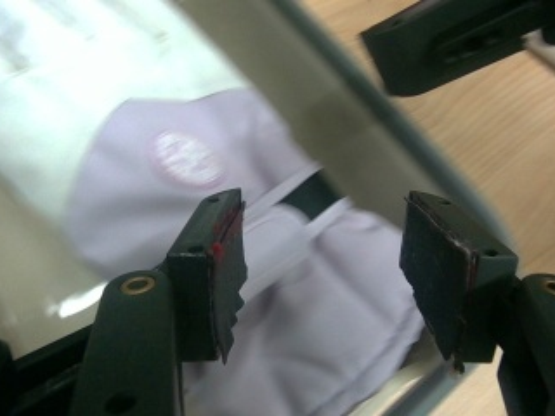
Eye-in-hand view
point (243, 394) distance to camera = 10.7 centimeters
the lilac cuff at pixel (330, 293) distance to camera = 13.0 centimeters
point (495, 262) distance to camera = 6.9 centimeters
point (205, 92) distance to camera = 16.8 centimeters
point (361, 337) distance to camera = 12.1 centimeters
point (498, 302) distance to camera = 7.2 centimeters
